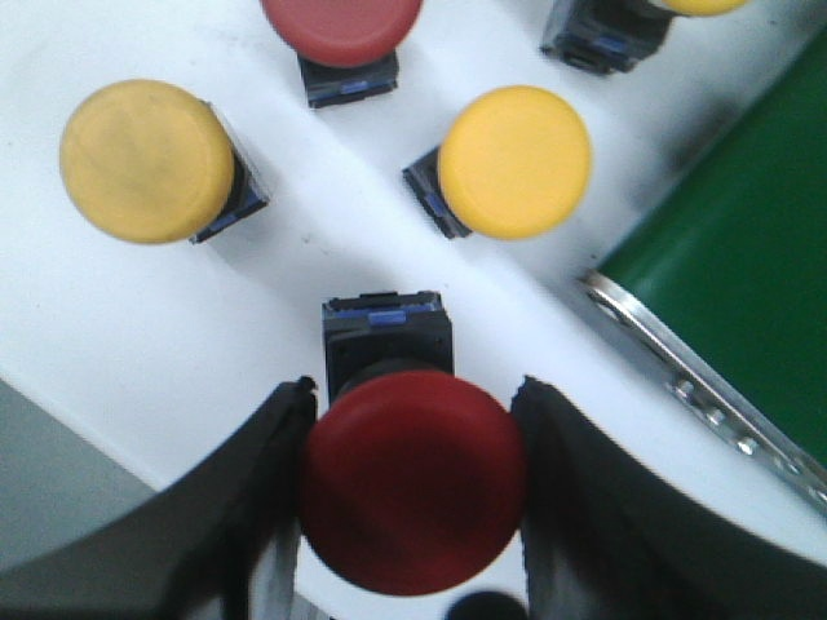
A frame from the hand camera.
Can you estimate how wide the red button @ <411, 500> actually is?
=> About 3.5 cm
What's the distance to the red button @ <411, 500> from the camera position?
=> About 10.3 cm
